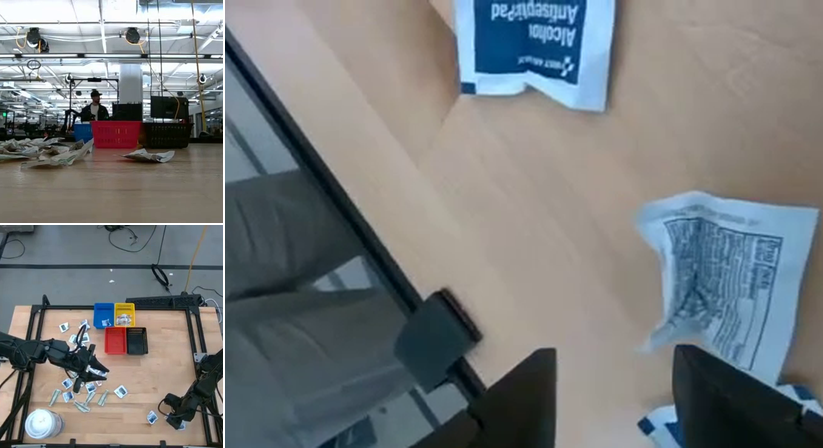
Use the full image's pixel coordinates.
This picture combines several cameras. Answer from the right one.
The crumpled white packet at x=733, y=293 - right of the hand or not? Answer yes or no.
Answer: Yes
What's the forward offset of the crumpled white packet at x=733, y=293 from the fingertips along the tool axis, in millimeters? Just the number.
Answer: 10
